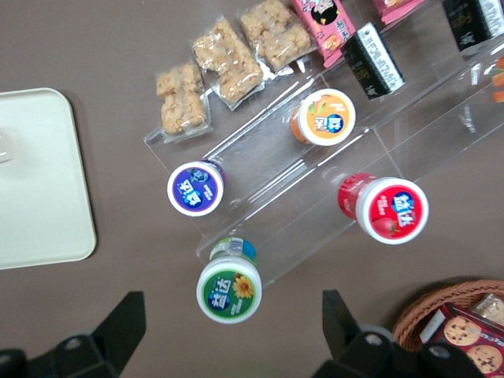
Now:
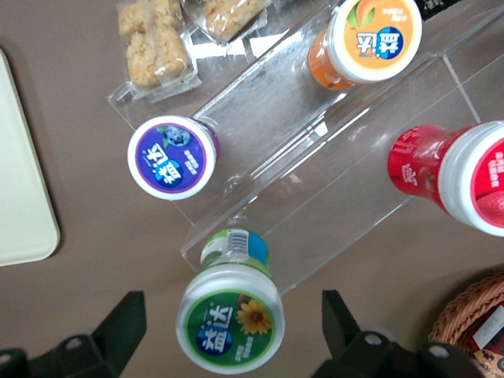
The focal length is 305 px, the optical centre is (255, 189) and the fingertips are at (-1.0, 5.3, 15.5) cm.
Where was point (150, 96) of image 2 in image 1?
[175, 139]
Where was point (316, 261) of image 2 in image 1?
[289, 263]
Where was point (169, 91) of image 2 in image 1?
[189, 135]
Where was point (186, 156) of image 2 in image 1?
[204, 188]
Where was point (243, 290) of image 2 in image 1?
[238, 270]
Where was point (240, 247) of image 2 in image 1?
[237, 248]
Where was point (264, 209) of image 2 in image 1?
[255, 225]
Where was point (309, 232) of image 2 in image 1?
[285, 242]
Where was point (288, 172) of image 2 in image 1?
[273, 199]
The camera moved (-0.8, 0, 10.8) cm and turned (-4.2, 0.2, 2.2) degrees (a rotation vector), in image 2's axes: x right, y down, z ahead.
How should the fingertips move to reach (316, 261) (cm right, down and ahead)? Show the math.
Same point in image 1: (289, 263)
Lens distortion: small
With the camera's turn undone = (289, 263) rotated by (4.2, -0.2, -2.2) degrees = (290, 238)
Parallax in x = 290 - 316 = -26 px
Pixels from centre = 290 - 255 = 35 px
Depth = (focal length * move right - pixels from centre * move ahead) / parallax = (305 * (-0.8) - 35 * 10.8) / (-26) = (-244 - 378) / (-26) = -622 / (-26) = 23.9 cm
Right of the camera = (x - centre x) * depth / focal length = (316 - 255) * 23.9 / 305 = 4.8 cm
Down from the camera = (y - centre y) * depth / focal length = (261 - 189) * 23.9 / 305 = 5.6 cm
Offset = (right, down, depth) - fingertips = (4.8, 5.6, 23.9) - (-1.0, 5.3, 15.5) = (5.8, 0.3, 8.4) cm
If I closed now, would that point be between the fingertips? no
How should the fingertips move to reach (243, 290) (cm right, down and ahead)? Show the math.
Same point in image 1: (238, 270)
Lens distortion: small
With the camera's turn undone = (238, 270) rotated by (4.2, -0.2, -2.2) degrees = (240, 247)
Parallax in y = 247 - 290 = -43 px
Pixels from centre = 247 - 189 = 58 px
Depth = (focal length * move down - pixels from centre * move ahead) / parallax = (305 * 0 - 58 * 10.8) / (-43) = (0 - 626.4) / (-43) = -626.4 / (-43) = 14.6 cm
Right of the camera = (x - centre x) * depth / focal length = (243 - 255) * 14.6 / 305 = -0.6 cm
Down from the camera = (y - centre y) * depth / focal length = (290 - 189) * 14.6 / 305 = 4.8 cm
Offset = (right, down, depth) - fingertips = (-0.6, 4.8, 14.6) - (-1.0, 5.3, 15.5) = (0.4, -0.5, -0.9) cm
If I closed now, would that point be between the fingertips? yes
